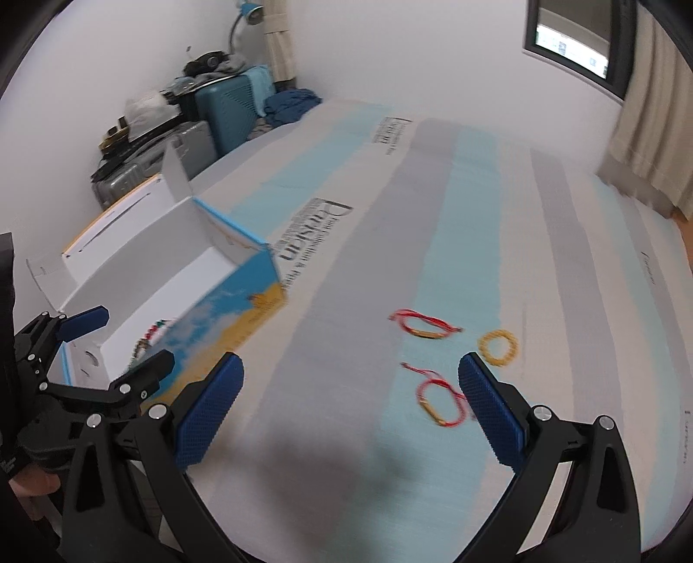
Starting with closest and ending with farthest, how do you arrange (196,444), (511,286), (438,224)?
1. (196,444)
2. (511,286)
3. (438,224)

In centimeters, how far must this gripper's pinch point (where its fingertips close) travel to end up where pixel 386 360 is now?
22.7

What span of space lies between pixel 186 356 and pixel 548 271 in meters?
0.653

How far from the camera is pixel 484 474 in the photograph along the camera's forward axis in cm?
23.6

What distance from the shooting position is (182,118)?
701 millimetres

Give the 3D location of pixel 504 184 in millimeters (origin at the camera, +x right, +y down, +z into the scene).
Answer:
(442, -289, 658)

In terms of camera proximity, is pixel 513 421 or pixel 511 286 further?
pixel 511 286

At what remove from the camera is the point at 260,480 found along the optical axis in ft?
0.769

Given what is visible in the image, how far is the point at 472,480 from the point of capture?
0.766 ft

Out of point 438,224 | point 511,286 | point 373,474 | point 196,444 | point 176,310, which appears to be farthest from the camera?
point 438,224

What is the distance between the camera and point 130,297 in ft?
1.175

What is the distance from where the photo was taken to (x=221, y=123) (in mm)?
772

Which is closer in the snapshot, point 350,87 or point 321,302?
point 321,302

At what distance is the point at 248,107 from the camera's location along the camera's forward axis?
84.3cm

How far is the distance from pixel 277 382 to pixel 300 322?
9.5 centimetres

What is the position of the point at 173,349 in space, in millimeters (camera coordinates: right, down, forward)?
(-203, 76, 243)

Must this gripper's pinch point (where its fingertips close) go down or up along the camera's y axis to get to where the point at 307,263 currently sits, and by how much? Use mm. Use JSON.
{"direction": "up", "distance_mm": 70}

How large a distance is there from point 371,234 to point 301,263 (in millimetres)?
148

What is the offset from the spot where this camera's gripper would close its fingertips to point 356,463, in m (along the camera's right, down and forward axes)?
(0.001, 0.172, 0.128)

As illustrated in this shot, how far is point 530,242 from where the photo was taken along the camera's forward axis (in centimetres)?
51.2

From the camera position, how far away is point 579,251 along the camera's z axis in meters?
0.500

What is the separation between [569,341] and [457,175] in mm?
529

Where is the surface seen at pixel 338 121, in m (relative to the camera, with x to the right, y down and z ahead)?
(-0.059, -0.612, 0.881)

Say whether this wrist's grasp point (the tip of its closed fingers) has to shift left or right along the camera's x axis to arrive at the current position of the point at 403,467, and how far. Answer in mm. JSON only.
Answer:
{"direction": "right", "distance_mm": 57}

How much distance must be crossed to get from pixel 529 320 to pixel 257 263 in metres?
0.431

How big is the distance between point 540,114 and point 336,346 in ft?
3.696
